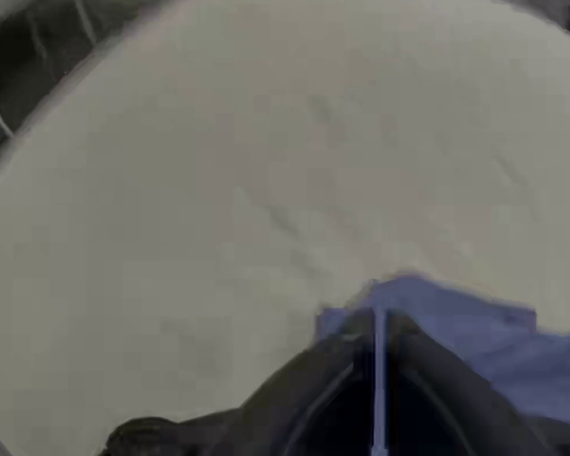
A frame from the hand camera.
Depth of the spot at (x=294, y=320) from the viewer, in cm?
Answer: 25.5 cm
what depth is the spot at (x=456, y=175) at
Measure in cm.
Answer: 31.5 cm
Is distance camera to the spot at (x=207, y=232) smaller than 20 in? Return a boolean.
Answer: true
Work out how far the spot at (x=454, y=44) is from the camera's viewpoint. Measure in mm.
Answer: 459 mm
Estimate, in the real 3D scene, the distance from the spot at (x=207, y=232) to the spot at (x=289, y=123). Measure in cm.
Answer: 15.4 cm
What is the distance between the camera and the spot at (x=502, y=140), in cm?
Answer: 33.9 cm
